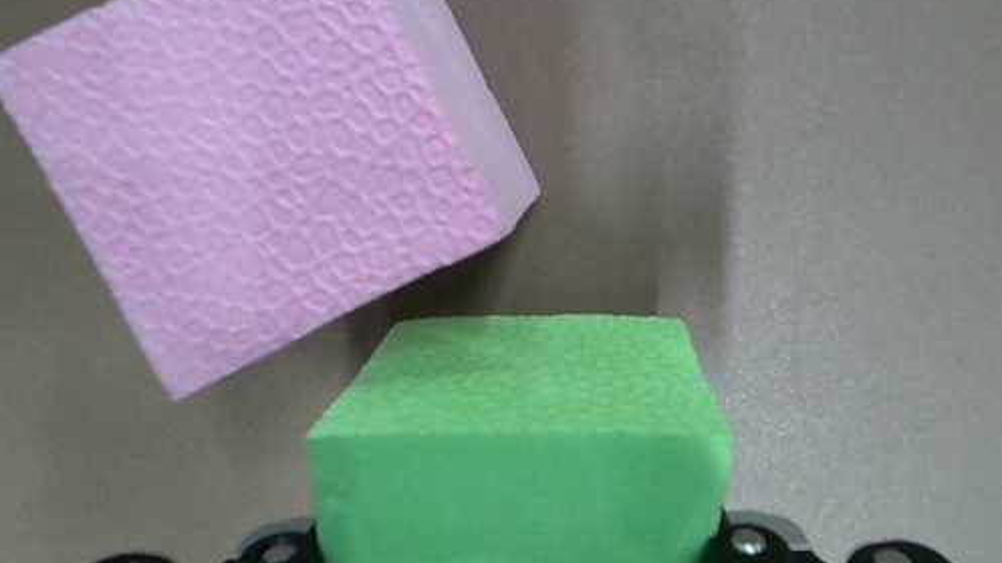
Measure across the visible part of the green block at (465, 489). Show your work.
Real size ~ 5.6 cm
Edges: (315, 489), (724, 489)
Apparent size = 724 - 315 = 409 px
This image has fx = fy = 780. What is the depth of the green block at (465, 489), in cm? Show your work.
Depth = focal length * real size / apparent size = 780 * 5.6 / 409 = 10.7 cm
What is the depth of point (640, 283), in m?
0.18
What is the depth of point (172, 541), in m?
0.19
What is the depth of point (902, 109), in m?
0.18
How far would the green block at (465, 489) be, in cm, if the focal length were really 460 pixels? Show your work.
Depth = focal length * real size / apparent size = 460 * 5.6 / 409 = 6.3 cm
